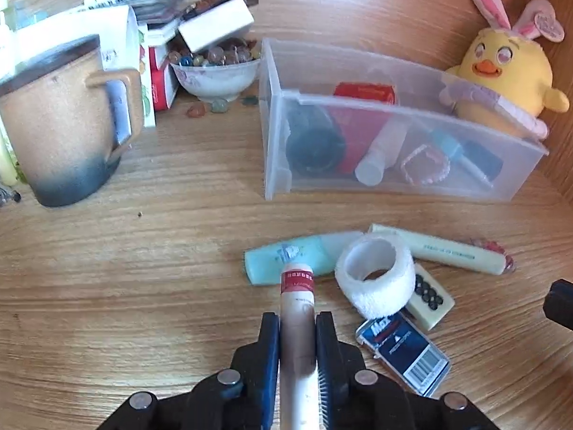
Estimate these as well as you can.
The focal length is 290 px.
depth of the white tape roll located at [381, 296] 12.7cm
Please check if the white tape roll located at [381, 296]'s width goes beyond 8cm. Nope
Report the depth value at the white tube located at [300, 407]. 10.0cm
